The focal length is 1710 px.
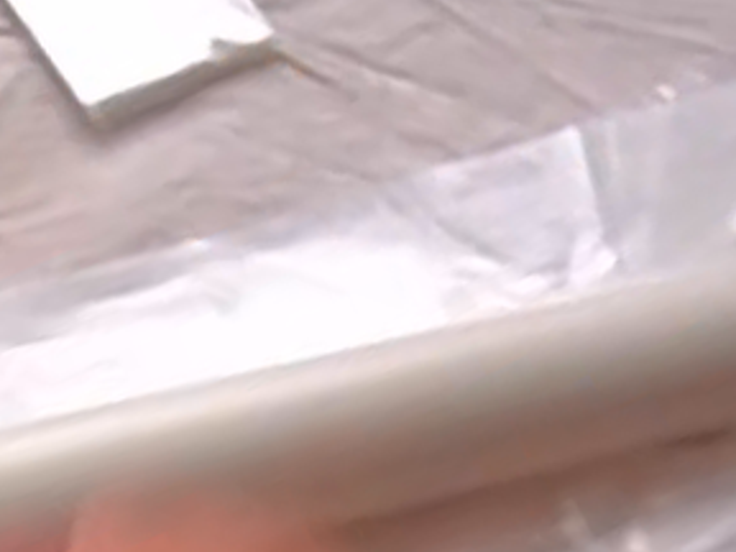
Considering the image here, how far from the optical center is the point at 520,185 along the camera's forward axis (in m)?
0.468

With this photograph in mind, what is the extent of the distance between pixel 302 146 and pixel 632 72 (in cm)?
10.2

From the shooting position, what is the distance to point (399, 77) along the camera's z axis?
0.498m

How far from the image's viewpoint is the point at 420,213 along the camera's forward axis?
46.1 cm

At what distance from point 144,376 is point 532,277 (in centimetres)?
10.8

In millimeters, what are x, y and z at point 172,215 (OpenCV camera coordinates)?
(-52, -16, 457)

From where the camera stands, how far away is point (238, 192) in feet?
1.527

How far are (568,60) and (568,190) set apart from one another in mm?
59

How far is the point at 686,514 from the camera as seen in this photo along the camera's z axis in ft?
1.390

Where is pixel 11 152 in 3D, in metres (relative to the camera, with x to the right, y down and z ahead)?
(-0.098, -0.034, 0.460)

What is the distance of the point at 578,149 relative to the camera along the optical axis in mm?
474

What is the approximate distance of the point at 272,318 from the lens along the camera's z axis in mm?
431

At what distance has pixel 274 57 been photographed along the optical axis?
49.2cm

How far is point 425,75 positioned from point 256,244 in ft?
0.281

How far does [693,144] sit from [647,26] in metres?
0.055

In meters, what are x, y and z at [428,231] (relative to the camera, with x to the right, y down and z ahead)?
(0.015, -0.012, 0.459)

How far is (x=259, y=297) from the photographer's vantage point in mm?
435
